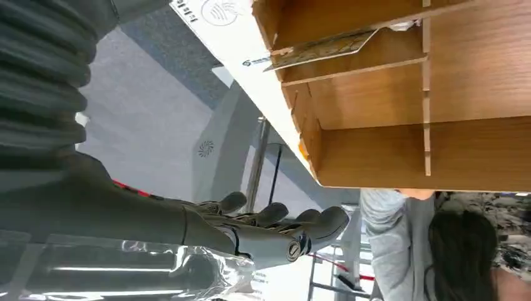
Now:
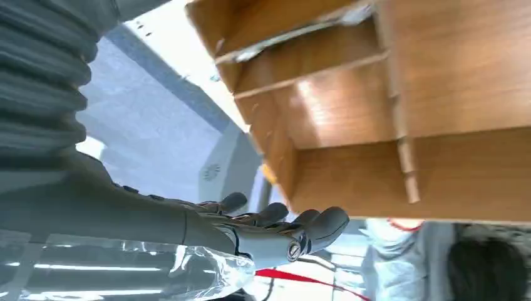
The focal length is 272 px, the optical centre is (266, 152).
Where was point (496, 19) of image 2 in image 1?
[510, 31]
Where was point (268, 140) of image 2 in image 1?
[304, 121]
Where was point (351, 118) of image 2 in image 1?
[375, 104]
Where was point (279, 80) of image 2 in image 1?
[327, 73]
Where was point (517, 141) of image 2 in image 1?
[511, 128]
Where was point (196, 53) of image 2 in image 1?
[235, 39]
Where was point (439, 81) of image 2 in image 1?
[456, 77]
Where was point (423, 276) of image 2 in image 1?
[408, 246]
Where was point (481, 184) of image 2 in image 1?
[481, 162]
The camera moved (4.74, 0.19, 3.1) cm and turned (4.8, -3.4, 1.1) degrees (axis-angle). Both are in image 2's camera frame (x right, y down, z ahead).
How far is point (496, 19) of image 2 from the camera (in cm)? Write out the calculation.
Same point in image 1: (510, 31)
Lens distortion: small
Without the rotation = (510, 31) rotated by (-4.8, 3.4, -1.1) degrees = (529, 47)
Disparity in x = 529 − 496 = 33 px
Pixels from centre = 529 − 266 = 263 px
Depth = (focal length × move right − pixels from centre × move ahead) ÷ disparity = (272 × 4.74 − 263 × 3.1) ÷ 33 = (1289.28 − 815.3) ÷ 33 = 473.98 ÷ 33 = 14.4 cm
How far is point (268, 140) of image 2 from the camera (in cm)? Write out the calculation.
Same point in image 1: (304, 121)
Lens distortion: small
Without the rotation = (304, 121) rotated by (-4.8, 3.4, -1.1) degrees = (320, 143)
Disparity in x = 320 − 268 = 52 px
Pixels from centre = 320 − 266 = 54 px
Depth = (focal length × move right − pixels from centre × move ahead) ÷ disparity = (272 × 4.74 − 54 × 3.1) ÷ 52 = (1289.28 − 167.4) ÷ 52 = 1121.88 ÷ 52 = 21.6 cm
